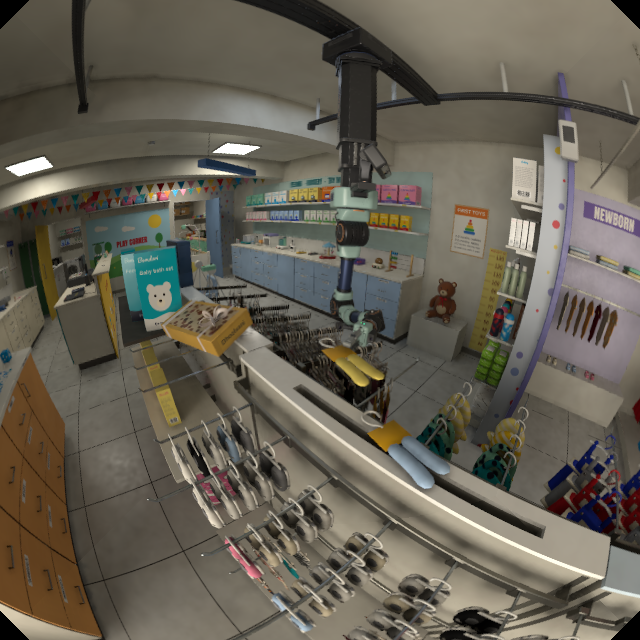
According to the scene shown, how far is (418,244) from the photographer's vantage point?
3.206m

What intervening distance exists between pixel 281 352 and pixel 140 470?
149.6 centimetres

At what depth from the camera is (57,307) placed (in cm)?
185.5

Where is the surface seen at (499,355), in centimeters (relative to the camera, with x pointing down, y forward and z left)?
(26.6, 162.1, -134.7)

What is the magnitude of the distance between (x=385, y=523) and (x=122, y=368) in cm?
316.0

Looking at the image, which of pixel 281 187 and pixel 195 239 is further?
pixel 195 239

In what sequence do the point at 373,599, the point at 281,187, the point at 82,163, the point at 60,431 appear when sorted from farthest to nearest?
the point at 281,187, the point at 82,163, the point at 60,431, the point at 373,599

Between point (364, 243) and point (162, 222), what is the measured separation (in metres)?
6.342

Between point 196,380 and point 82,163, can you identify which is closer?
point 196,380

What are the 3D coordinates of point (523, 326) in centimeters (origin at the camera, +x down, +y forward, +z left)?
(4.1, 128.0, -127.0)

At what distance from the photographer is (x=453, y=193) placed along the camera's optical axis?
2.646 metres

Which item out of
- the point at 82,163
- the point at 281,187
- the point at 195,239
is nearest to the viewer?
the point at 82,163

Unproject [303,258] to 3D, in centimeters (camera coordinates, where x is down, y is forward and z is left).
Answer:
(-97.0, 402.6, 26.0)

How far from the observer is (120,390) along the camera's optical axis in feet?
6.751

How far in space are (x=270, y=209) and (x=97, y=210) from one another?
13.504 ft

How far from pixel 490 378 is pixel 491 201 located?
2041 millimetres

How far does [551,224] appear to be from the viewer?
3.271 ft

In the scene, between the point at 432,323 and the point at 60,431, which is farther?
the point at 432,323

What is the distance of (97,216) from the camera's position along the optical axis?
4.133 metres

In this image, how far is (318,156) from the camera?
4014 mm

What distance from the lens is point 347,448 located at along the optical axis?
1.709 ft

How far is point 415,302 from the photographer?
131.30 inches

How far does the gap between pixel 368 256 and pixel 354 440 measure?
3.595 m
